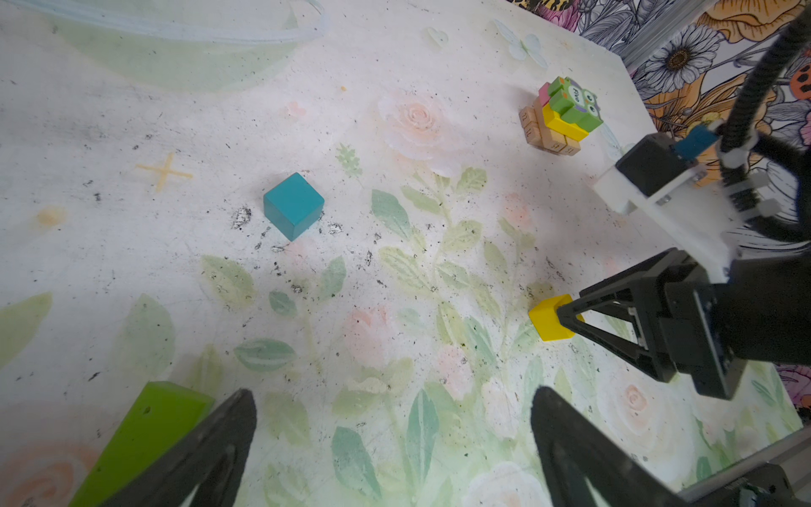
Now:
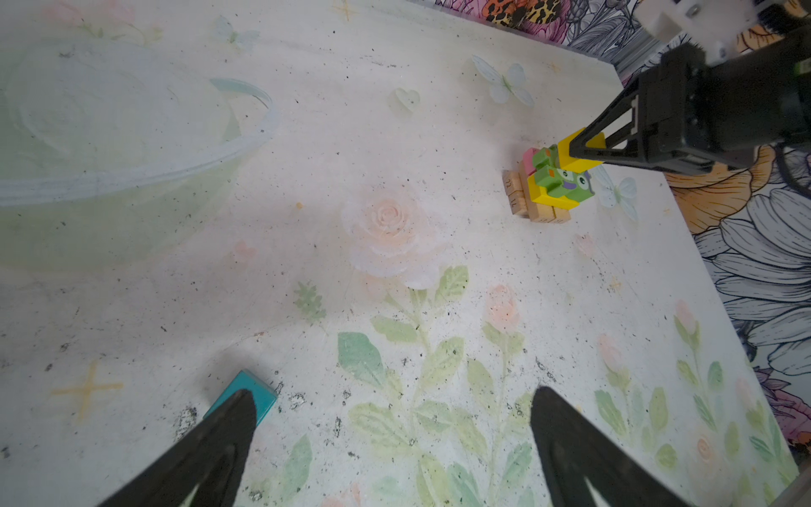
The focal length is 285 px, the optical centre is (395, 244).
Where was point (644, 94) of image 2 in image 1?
moved
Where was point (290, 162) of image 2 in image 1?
[337, 56]
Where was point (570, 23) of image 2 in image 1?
[581, 13]
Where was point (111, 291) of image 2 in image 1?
[188, 108]
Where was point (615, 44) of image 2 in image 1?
[622, 40]
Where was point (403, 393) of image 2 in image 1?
[426, 250]
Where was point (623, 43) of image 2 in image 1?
[629, 39]
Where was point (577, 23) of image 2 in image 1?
[587, 13]
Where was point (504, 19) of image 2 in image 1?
[523, 2]
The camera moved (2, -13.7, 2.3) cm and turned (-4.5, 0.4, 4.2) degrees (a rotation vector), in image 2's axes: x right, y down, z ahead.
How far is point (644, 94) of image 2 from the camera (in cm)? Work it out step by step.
Same point in image 1: it moved, so can't triangulate
Depth ≈ 21.1 cm
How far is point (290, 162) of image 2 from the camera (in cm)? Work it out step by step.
Same point in image 1: (337, 56)
Lens distortion: small, but non-square pixels can throw off triangulation
Depth ≈ 27.3 cm
